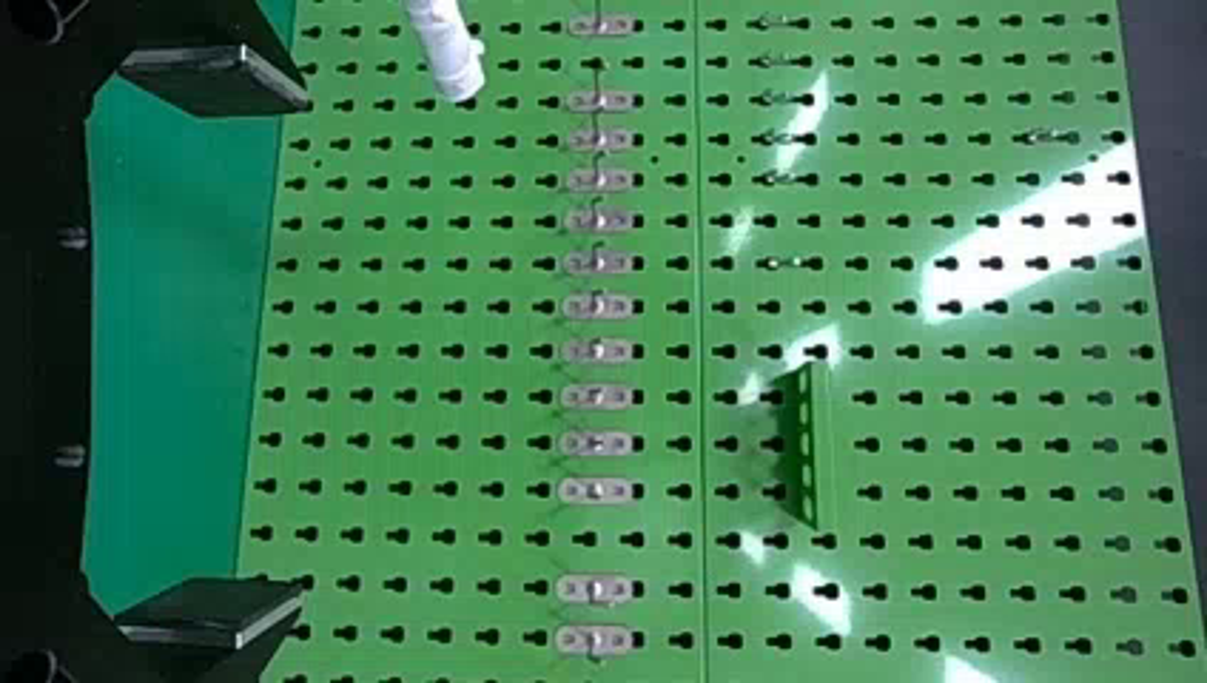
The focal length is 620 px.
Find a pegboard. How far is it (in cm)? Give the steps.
Pixel: (849, 317)
Endpoints: (263, 341), (1160, 341)
Size in the image = 1160 − 263 = 897 px
Physical size ≈ 99.0 cm
Distance = focal length × physical size ÷ size in the image = 620 × 99.0 ÷ 897 = 68.4 cm
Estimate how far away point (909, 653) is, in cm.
61.7
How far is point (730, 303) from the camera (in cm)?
69.1
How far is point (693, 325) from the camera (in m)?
0.679
